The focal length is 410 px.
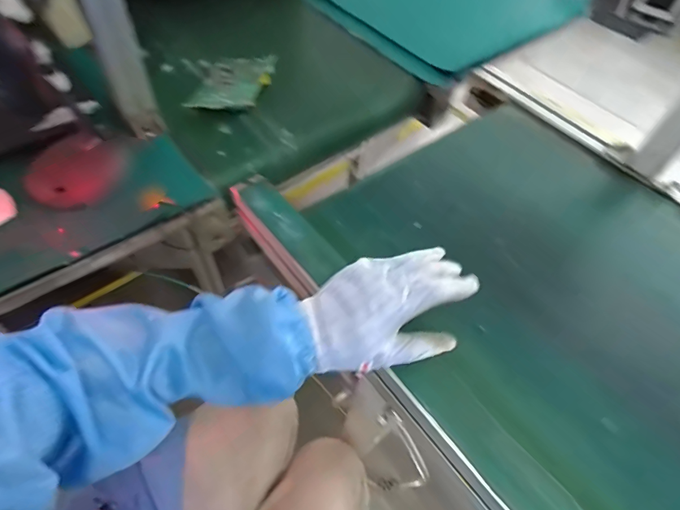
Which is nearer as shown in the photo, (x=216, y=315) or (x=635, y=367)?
(x=216, y=315)

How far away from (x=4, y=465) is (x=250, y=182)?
1.123 ft

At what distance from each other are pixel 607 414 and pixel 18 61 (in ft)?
2.670

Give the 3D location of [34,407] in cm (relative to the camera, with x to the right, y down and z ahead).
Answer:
(-20.1, 10.0, 26.6)

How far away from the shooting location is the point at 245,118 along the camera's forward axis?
1.906 feet

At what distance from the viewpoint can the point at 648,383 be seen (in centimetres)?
54.4

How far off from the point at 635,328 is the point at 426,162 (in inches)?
14.58

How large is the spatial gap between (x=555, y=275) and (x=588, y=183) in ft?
0.455

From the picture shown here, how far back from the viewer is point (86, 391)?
31.2 cm

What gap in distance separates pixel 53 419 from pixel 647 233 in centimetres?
69.0

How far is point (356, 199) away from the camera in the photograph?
0.507 meters

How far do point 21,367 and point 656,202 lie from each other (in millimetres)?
702

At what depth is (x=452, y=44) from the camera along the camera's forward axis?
115.9 cm

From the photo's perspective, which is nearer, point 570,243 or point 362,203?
point 362,203

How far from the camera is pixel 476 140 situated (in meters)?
0.569

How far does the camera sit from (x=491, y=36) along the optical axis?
1.102m

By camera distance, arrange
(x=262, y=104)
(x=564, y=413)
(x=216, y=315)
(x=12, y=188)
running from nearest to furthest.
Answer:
1. (x=216, y=315)
2. (x=12, y=188)
3. (x=564, y=413)
4. (x=262, y=104)

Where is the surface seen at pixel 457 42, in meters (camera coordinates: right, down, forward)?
(0.332, -0.600, 1.151)

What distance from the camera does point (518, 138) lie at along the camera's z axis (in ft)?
1.889

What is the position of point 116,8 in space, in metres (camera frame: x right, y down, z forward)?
(-0.266, -0.293, 0.484)

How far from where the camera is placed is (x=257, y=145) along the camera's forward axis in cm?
57.1

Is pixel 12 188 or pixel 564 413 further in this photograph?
pixel 564 413

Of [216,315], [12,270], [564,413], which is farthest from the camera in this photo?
[564,413]
